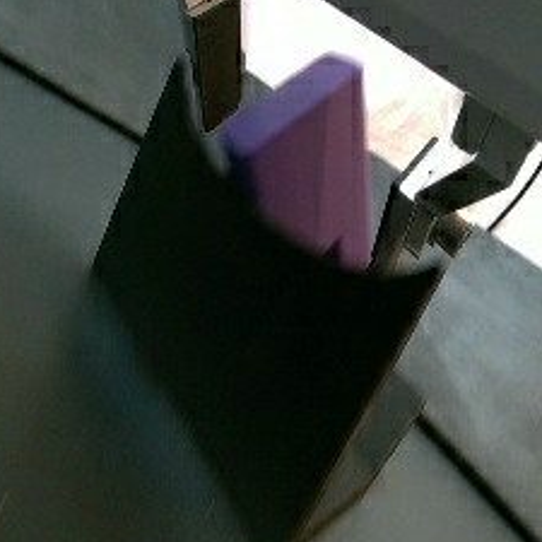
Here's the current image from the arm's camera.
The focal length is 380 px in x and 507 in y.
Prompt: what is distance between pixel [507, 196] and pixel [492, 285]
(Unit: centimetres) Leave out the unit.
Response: 17.6

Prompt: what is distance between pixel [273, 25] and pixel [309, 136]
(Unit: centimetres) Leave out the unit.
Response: 66.3

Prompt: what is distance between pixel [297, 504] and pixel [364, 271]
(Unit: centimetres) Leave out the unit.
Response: 5.0

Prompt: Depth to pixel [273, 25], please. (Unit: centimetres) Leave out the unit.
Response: 71.1

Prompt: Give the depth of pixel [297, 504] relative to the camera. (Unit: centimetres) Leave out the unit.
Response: 10.1

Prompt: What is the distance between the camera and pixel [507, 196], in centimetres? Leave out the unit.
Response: 48.8

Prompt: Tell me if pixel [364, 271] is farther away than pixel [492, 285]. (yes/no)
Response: No

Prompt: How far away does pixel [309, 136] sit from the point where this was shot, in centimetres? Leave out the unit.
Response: 12.9

